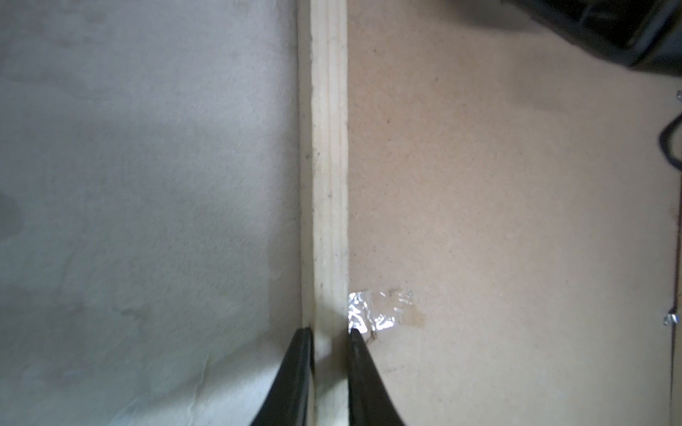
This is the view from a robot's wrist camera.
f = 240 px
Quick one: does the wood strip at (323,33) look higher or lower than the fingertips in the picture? higher
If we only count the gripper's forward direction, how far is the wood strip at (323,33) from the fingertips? 0.042 m
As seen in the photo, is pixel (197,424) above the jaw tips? no
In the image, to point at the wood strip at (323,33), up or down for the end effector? up
